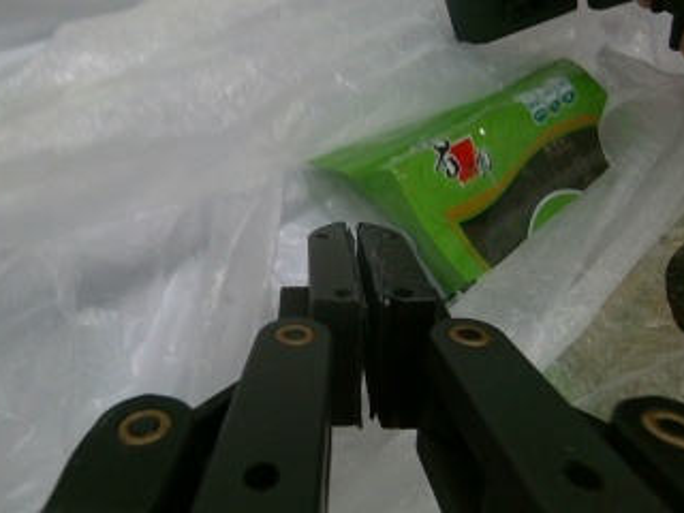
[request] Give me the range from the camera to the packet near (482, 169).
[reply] 13.9 centimeters
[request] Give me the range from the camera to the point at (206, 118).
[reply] 13.7 centimeters
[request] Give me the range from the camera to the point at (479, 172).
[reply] 13.8 centimeters
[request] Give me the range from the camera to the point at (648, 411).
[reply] 6.2 centimeters
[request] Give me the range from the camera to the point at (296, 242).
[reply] 12.0 centimeters
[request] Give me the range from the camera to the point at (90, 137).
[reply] 12.2 centimeters
